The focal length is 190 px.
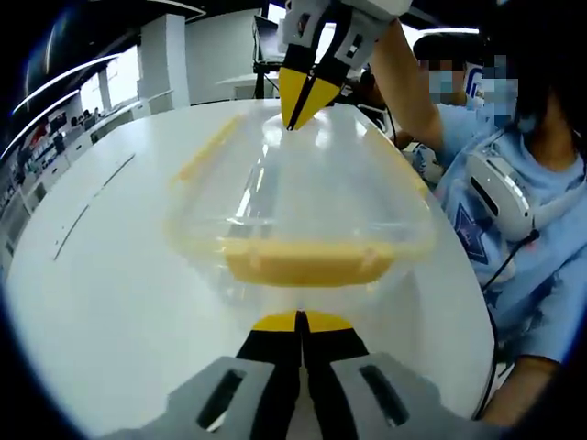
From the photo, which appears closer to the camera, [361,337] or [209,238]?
[361,337]

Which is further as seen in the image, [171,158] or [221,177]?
[171,158]

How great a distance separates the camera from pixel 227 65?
10.319 ft

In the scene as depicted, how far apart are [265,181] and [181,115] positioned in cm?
55.3

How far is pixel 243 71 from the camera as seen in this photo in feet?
10.89

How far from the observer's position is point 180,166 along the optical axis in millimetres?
258

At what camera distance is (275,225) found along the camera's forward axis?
195 millimetres

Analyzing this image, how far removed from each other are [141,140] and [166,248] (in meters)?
0.39

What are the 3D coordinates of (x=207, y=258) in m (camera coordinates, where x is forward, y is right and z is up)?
(0.152, -0.078, -0.035)

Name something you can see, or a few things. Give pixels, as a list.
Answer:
- clear storage box (298,206)
- round white tabletop (119,284)
- light blue shirt (541,229)

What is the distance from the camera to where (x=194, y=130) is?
0.39m

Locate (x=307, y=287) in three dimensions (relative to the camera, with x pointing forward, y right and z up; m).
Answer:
(0.140, 0.007, -0.052)

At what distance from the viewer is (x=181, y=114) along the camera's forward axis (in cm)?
51.9

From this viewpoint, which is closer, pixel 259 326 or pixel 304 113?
pixel 259 326

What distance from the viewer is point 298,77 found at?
153 mm

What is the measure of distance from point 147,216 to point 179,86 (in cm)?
438.0

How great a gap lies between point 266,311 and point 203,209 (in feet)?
0.44

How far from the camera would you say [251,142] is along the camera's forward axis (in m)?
0.34
